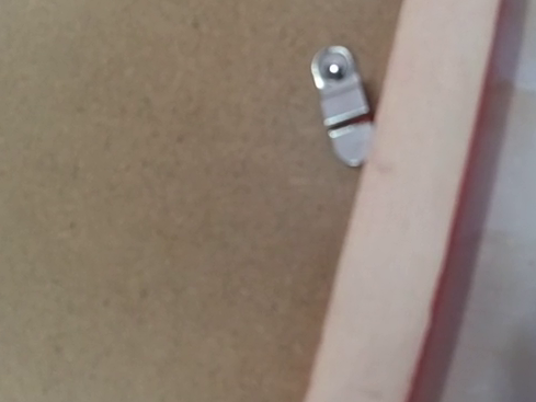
Lengthwise, the small metal clip at pixel 345,108 comes in at around 25 millimetres.
The depth of the small metal clip at pixel 345,108 is 108 millimetres.
